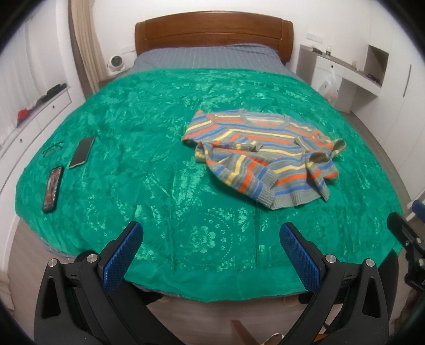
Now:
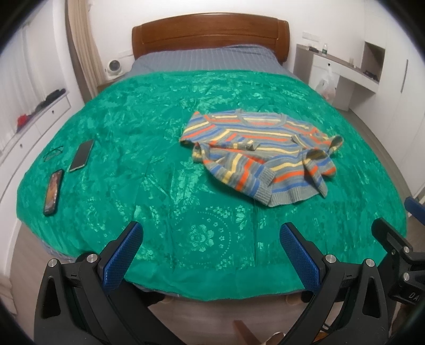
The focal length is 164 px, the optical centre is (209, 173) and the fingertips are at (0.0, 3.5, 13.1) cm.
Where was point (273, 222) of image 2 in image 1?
[275, 225]
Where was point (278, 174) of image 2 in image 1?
[281, 177]
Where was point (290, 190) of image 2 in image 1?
[293, 193]
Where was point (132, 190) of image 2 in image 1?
[133, 189]
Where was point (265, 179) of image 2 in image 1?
[268, 181]
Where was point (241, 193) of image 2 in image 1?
[244, 195]
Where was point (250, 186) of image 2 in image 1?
[253, 188]
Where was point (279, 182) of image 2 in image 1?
[282, 185]
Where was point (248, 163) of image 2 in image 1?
[251, 165]
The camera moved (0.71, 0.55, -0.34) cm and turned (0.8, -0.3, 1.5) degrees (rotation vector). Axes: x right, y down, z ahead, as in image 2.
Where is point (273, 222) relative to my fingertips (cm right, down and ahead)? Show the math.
In image 1: (275, 225)
Lens distortion: small
Without the rotation = (275, 225) rotated by (-0.8, 0.3, -1.5) degrees = (278, 226)
Shift in x = 278 - 273 = 5 px, too small to triangulate
Depth ≈ 27.1 cm
Right of the camera ≈ 11.7 cm
Down from the camera ≈ 8.8 cm
Offset = (right, down, depth) - fingertips = (11.7, 8.8, 27.1) - (0.0, 3.5, 13.1) = (11.7, 5.3, 14.0) cm
Would the fingertips close on that exact spot? no
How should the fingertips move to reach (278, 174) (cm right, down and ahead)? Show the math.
In image 1: (281, 177)
Lens distortion: small
Without the rotation = (281, 177) rotated by (-0.8, 0.3, -1.5) degrees = (282, 177)
Shift in x = 282 - 278 = 4 px, too small to triangulate
Depth ≈ 31.7 cm
Right of the camera ≈ 14.2 cm
Down from the camera ≈ 0.1 cm
Offset = (right, down, depth) - fingertips = (14.2, 0.1, 31.7) - (0.0, 3.5, 13.1) = (14.2, -3.4, 18.6) cm
Would the fingertips close on that exact spot? no
